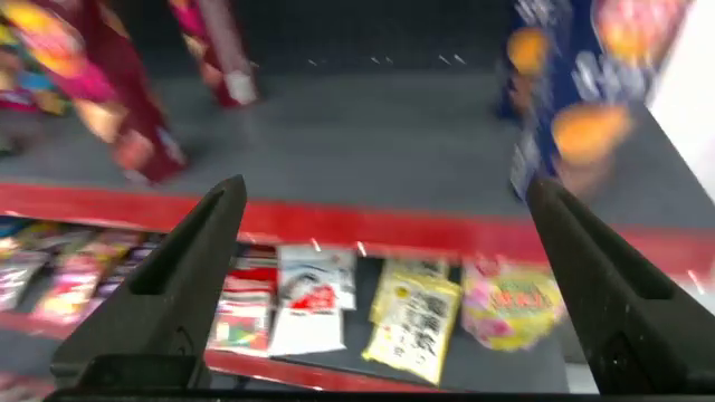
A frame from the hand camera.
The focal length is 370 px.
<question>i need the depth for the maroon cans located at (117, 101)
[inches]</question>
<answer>approx. 12.8 inches</answer>
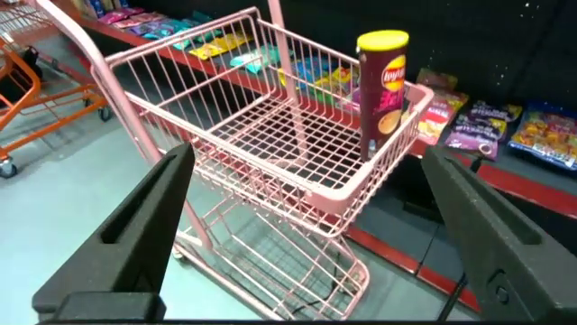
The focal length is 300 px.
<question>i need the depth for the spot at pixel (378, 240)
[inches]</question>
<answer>approx. 39.3 inches</answer>
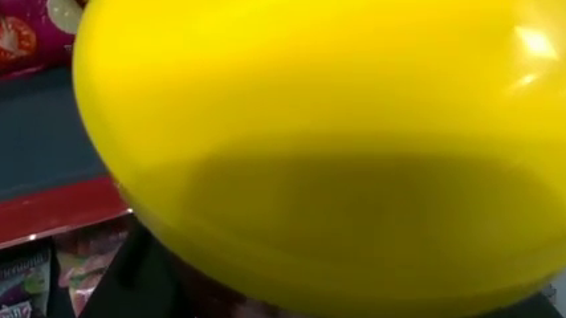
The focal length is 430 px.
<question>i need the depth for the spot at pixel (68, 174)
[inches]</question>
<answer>approx. 14.3 inches</answer>
